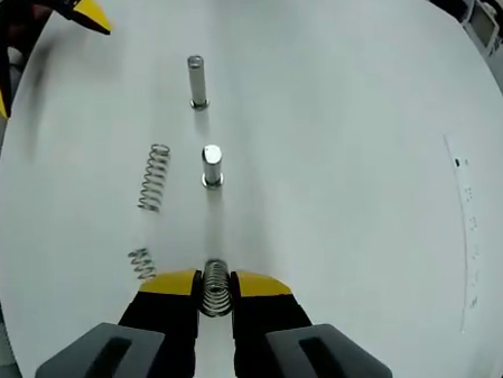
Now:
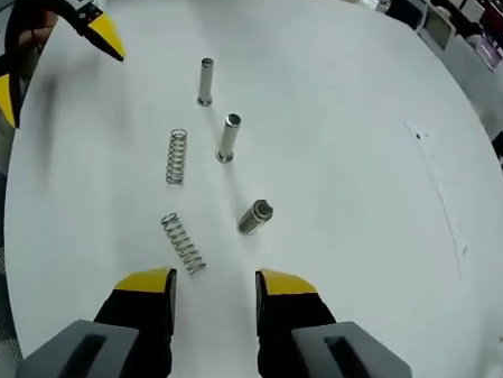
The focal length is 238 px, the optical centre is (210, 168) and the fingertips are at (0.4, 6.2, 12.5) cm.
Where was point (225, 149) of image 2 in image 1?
[212, 176]
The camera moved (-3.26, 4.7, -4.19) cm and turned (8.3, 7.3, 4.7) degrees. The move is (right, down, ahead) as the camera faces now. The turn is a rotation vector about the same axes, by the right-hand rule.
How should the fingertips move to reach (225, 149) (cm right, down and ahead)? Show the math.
In image 1: (212, 176)
Lens distortion: small
Without the rotation = (212, 176) rotated by (-8.3, -7.3, -4.7) degrees = (183, 212)
Shift in y = 212 - 149 = 63 px
Pixels from centre = 212 - 168 = 44 px
Depth = (focal length * move down - pixels from centre * move ahead) / shift = (238 * 4.7 - 44 * (-4.19)) / 63 = (1118.6 - (-184.36)) / 63 = 1302.96 / 63 = 20.7 cm
Right of the camera = (x - centre x) * depth / focal length = (225 - 210) * 20.7 / 238 = 1.3 cm
Down from the camera = (y - centre y) * depth / focal length = (149 - 168) * 20.7 / 238 = -1.7 cm
From the fingertips = (right, down, depth) - fingertips = (1.3, -1.7, 20.7) - (0.4, 6.2, 12.5) = (0.9, -7.9, 8.2) cm
If I closed now, would that point be between the fingertips? no
